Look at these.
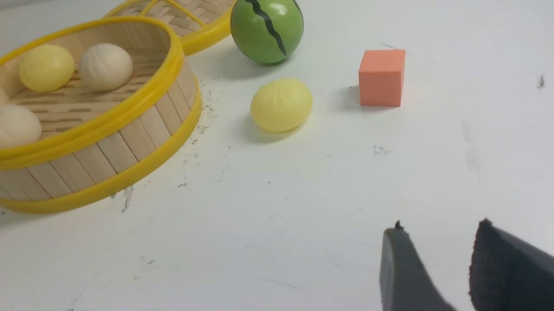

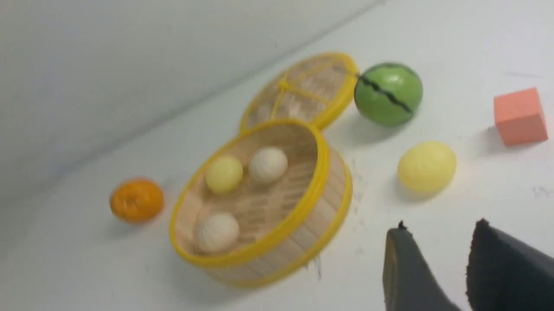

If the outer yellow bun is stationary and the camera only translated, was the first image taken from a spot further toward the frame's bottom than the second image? yes
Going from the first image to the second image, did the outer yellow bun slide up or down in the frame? down
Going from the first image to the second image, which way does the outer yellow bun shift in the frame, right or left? right
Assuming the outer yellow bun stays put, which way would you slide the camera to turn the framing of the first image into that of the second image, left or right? left
